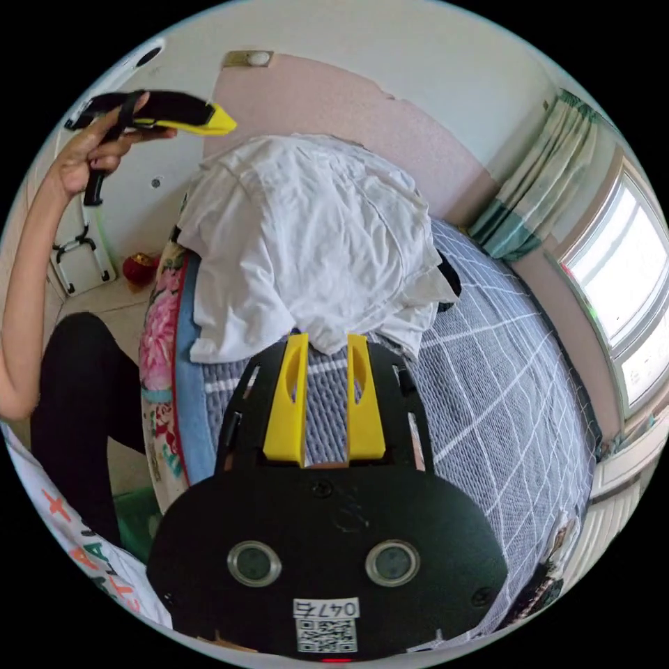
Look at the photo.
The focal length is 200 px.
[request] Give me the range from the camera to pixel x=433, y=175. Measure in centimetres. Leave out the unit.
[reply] 93.0
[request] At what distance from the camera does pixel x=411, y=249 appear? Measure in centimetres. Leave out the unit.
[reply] 35.9
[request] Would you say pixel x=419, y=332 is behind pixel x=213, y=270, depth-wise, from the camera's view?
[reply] Yes
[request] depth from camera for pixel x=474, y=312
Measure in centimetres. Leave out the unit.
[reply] 55.5
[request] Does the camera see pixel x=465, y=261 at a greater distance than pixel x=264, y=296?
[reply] Yes
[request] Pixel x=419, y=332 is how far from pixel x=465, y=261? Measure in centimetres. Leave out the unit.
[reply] 76.1
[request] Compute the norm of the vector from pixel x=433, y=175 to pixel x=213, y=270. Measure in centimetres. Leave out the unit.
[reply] 144.1
